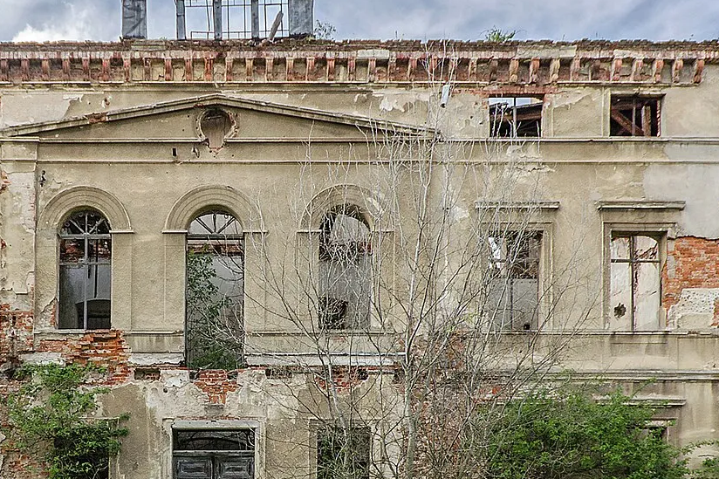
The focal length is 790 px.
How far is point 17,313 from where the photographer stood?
562 inches

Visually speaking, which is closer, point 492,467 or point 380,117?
point 492,467

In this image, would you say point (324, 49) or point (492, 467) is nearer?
point (492, 467)

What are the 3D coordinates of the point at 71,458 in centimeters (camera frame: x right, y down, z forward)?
(-545, 412, 1377)

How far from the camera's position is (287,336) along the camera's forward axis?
49.0 feet

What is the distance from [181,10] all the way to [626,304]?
36.8ft

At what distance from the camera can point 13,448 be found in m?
13.5

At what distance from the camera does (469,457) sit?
37.6ft

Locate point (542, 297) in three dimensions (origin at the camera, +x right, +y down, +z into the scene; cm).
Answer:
(334, 118, 1586)

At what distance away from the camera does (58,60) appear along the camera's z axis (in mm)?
15179

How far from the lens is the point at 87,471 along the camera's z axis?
45.8 ft

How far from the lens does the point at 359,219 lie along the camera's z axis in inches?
622

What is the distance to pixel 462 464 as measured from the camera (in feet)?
37.5

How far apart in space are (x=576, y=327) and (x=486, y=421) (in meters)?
4.82

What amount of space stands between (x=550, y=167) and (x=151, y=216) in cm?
787

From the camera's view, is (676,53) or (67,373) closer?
(67,373)

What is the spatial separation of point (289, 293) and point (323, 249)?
3.50 ft

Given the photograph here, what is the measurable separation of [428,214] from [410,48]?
488cm

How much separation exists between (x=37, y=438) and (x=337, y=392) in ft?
18.8

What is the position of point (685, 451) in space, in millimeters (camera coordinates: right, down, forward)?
(5848, 3994, 15434)

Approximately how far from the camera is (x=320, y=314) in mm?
13289
